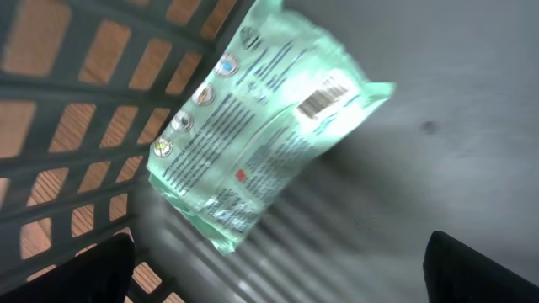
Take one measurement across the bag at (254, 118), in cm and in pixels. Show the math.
Real span: about 12.6 cm
Opposite edges: (171, 203), (333, 38)
Apparent span = sqrt((333 - 171)^2 + (203 - 38)^2) = 231 px
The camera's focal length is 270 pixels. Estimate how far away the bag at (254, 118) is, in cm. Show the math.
Depth = focal length * real span / apparent span = 270 * 12.6 / 231 = 14.7 cm
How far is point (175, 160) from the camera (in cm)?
14.9
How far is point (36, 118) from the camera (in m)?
0.10
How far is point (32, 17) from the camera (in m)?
0.08
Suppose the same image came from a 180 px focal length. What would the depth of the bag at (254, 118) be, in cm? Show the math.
Depth = focal length * real span / apparent span = 180 * 12.6 / 231 = 9.8 cm
